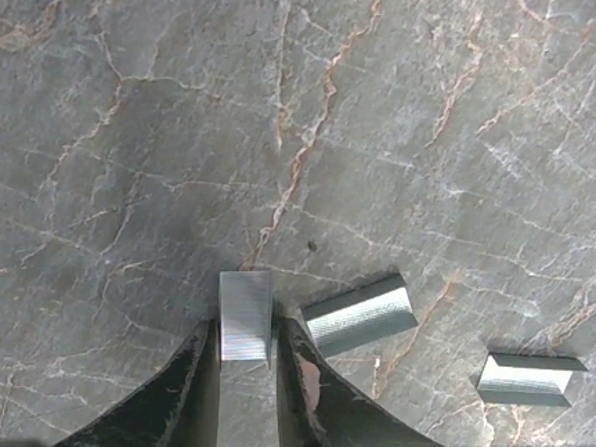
Between the staples at (245,312) and the table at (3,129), the distance is seven centimetres.
